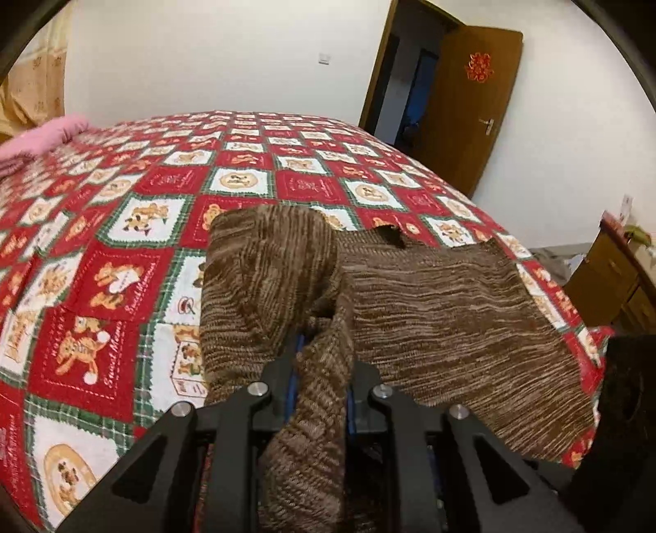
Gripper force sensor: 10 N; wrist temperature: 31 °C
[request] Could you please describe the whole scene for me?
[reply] This is a bedroom with a large bed covered in a red, white and green patchwork-style spread printed with teddy bears. A black gripper in the foreground is at a brown knitted garment lying on the bed. Behind the bed are white walls, an open wooden door with a red decoration, and a wooden cabinet to the right.
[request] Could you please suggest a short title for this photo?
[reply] Gripper Handling Clothing in a Bedroom
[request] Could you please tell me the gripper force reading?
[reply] 10 N
[request] What is the distance between the camera and the spot at <353, 158> in centimetres? Just the number.
[reply] 49.5
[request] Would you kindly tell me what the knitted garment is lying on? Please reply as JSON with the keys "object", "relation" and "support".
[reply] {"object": "knitted garment", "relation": "on", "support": "bed"}
[request] Distance of the spot at <288, 304> from the lens in centimetres? Just the number.
[reply] 12.9
[request] For this photo, is the brown sweater @ <443, 316> or the spot at <466, 433> closer to the camera?
[reply] spot at <466, 433>
